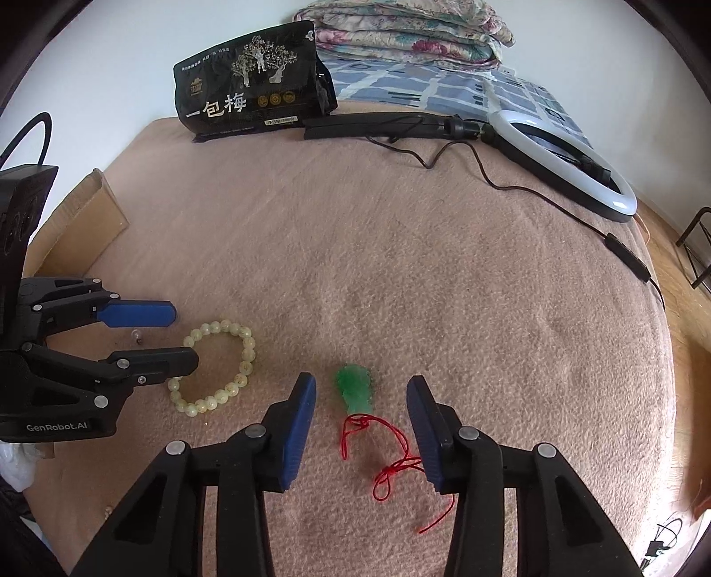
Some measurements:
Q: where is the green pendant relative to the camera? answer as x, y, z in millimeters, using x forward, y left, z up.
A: (137, 3, -37)
